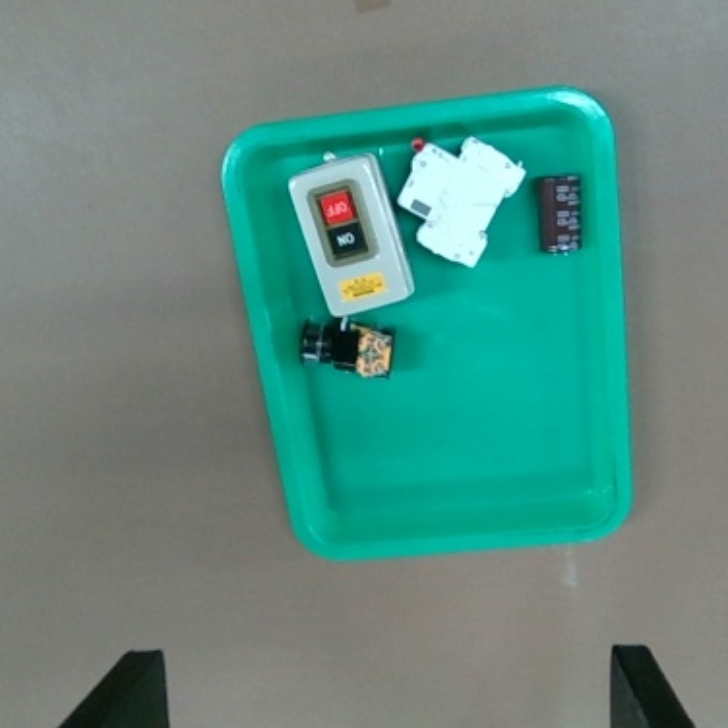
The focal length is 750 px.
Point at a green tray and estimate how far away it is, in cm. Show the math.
Position in the image: (492, 438)
Endpoints: (411, 104), (464, 548)
Apparent size = sqrt((464 - 411)^2 + (548 - 104)^2) = 447 px
Real size ≈ 33.2 cm
Distance from the camera = focal length * real size / apparent size = 750 * 33.2 / 447 = 55.7 cm
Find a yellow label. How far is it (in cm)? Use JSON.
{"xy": [370, 283], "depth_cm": 51.0}
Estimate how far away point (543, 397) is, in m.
0.576
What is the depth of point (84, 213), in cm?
54.6
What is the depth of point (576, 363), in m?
0.566
